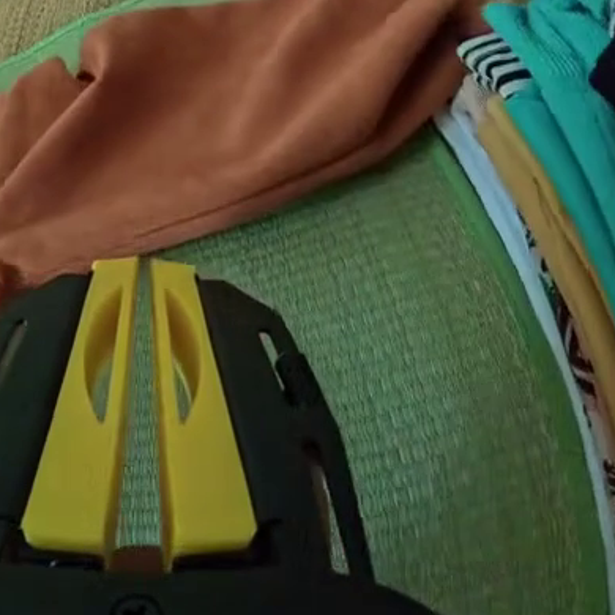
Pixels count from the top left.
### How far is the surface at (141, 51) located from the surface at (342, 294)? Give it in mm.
218 mm

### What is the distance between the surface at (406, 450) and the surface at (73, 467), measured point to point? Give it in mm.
148 mm

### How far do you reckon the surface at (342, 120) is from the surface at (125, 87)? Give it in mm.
151 mm

